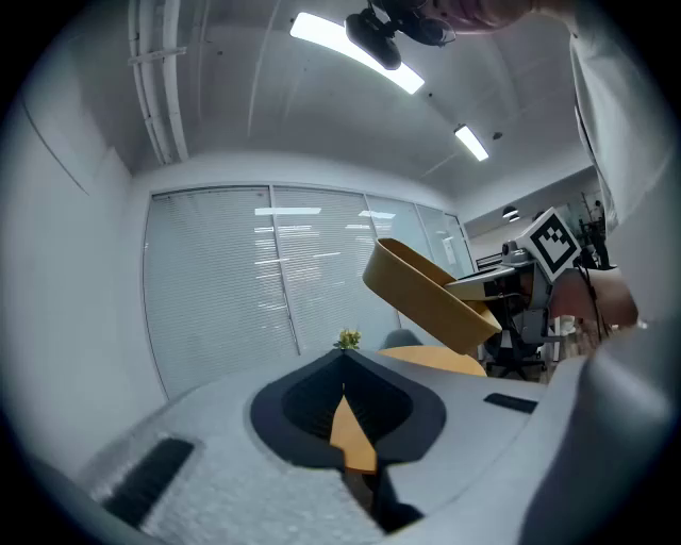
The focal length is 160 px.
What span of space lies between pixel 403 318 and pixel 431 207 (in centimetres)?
230.7

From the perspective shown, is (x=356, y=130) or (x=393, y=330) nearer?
(x=393, y=330)

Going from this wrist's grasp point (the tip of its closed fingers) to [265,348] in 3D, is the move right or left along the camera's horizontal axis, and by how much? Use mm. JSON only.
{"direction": "left", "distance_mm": 564}

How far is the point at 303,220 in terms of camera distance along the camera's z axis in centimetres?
144.6

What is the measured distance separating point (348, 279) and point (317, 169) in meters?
1.301

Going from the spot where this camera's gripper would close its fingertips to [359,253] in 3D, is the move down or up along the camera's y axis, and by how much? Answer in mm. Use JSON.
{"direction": "up", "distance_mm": 239}

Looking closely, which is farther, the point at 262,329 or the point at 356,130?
the point at 356,130

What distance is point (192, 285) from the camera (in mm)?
896

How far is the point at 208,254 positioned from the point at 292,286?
0.699 meters

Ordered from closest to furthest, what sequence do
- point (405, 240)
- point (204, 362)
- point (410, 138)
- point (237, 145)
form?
point (204, 362) → point (237, 145) → point (405, 240) → point (410, 138)

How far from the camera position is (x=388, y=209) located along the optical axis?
208.6cm

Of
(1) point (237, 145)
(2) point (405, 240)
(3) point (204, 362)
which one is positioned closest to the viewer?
(3) point (204, 362)

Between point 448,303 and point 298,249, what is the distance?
4.397ft

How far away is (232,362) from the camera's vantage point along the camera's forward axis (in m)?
0.921

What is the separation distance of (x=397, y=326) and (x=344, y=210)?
1.418 metres

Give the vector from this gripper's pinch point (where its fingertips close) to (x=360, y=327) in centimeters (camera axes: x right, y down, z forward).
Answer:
(17.9, 47.5, 135.7)

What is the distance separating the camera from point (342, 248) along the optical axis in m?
1.573

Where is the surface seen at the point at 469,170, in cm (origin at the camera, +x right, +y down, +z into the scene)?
(337.7, -264.0, 310.8)

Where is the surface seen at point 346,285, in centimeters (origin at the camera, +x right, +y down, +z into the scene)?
(5.5, 13.4, 150.1)

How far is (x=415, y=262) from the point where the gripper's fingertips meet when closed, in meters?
0.172

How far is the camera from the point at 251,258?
1.160 m

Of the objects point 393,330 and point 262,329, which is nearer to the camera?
point 262,329

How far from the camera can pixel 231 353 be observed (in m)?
0.934

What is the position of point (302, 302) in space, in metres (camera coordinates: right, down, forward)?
(-0.308, 0.255, 1.277)

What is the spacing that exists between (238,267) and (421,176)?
3.687m

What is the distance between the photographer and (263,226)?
1257mm

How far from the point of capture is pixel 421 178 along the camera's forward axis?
2.929m
